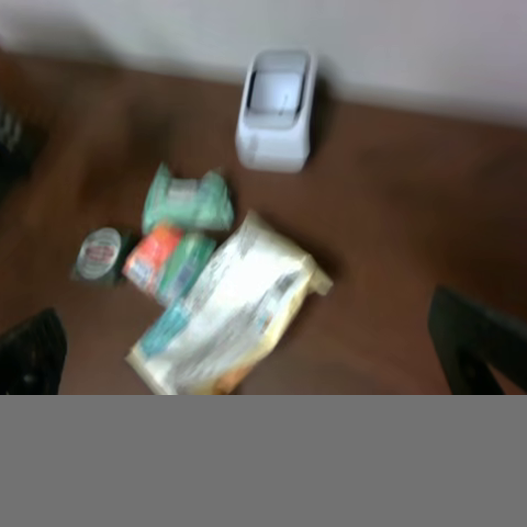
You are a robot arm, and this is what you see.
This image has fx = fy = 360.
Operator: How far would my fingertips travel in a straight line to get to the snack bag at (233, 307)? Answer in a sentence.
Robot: I estimate 279 mm.
